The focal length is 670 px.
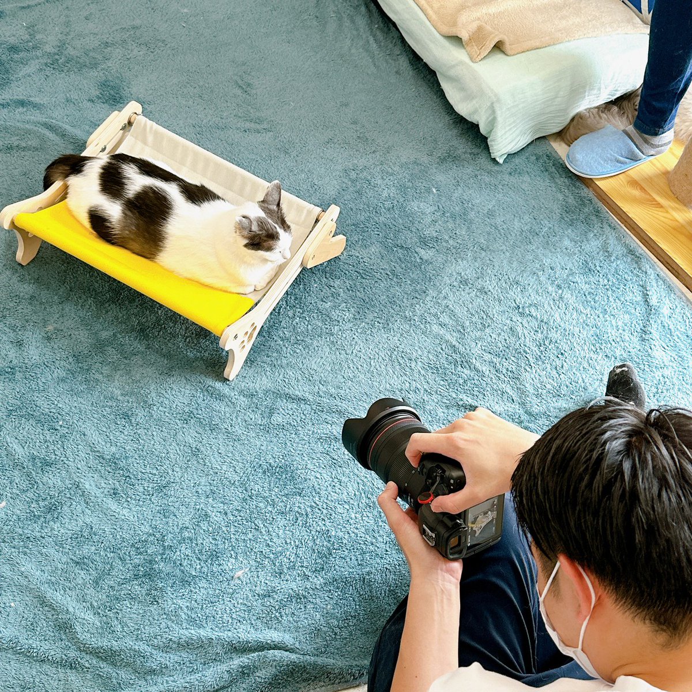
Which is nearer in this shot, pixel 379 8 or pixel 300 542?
pixel 300 542

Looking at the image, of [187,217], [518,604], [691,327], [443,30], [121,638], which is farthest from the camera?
[443,30]

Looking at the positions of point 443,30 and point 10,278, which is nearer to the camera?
point 10,278

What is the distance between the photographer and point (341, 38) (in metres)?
2.30

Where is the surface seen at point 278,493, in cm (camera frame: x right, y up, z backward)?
(-14, -30, -139)

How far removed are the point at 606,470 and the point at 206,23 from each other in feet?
7.19

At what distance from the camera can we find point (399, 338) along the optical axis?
5.41 feet

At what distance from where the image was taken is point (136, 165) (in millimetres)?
1501

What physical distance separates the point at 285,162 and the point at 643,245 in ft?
3.44

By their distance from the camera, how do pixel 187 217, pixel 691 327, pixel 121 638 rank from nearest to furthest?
pixel 121 638
pixel 187 217
pixel 691 327

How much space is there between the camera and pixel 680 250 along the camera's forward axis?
1876 millimetres

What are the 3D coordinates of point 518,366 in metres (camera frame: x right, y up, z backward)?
(0.42, -0.05, -1.63)

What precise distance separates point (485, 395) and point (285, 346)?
48 cm

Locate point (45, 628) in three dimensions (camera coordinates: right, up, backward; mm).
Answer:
(-529, -497, -1187)

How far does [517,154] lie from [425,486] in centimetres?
147

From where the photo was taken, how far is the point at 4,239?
169 centimetres

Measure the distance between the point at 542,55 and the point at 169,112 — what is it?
1119 mm

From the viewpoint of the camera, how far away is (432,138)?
6.81ft

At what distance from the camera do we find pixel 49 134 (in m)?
1.91

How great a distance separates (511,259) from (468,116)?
1.65 feet

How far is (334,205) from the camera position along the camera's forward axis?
1.75 m

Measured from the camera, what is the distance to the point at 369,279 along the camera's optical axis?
1753 millimetres

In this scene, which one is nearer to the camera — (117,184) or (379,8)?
(117,184)
